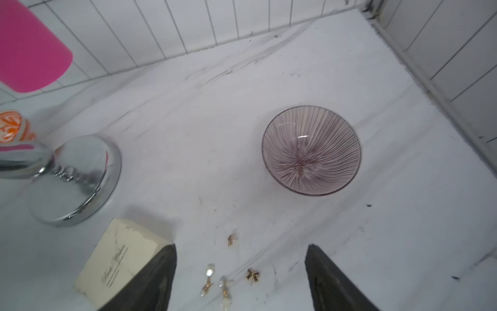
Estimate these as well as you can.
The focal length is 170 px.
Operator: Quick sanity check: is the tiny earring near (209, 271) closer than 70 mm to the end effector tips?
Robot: no
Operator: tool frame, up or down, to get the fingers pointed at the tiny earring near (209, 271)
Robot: down
